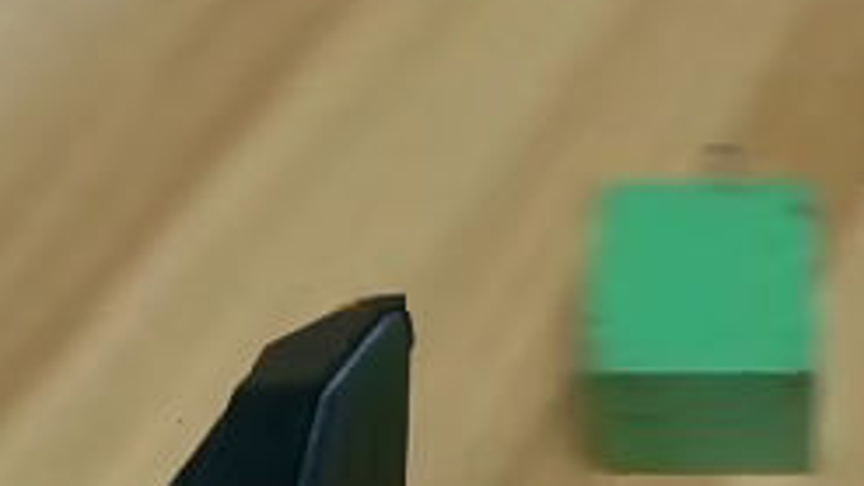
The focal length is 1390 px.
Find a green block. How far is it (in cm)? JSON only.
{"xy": [704, 263], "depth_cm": 24.3}
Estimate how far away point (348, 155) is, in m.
0.31
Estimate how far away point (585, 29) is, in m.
0.32
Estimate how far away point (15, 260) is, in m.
0.30
